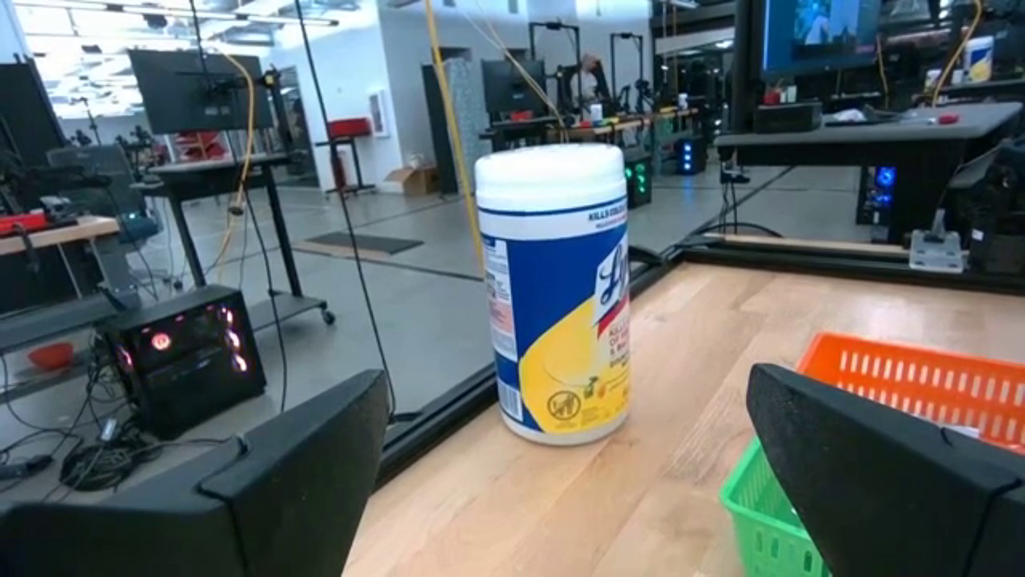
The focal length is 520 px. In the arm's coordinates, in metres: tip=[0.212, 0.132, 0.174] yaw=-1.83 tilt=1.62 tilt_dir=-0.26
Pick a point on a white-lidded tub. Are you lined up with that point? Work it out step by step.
White-lidded tub: pixel (558, 289)
Spot straight below the gripper: below the picture
Offset right in the picture ≈ 0.011 m
Offset up in the picture ≈ 0.215 m
Picture right, in the arm's axes = (cos(yaw), sin(yaw)) = (cos(-1.83), sin(-1.83)) = (-0.256, -0.967)
Picture up, in the arm's axes = (-sin(yaw), cos(yaw)) = (0.967, -0.256)
Move = offset right · picture right + offset up · picture up = 0.011 · (-0.256, -0.967) + 0.215 · (0.967, -0.256) = (0.205, -0.066) m
Goal = tip + move = (0.212, 0.132) + (0.205, -0.066) = (0.417, 0.066) m
Length of the move = √(0.205² + (-0.066)²) = 0.215 m
Lined up (within 0.02 m)? 0.215 ≥ 0.02, so no
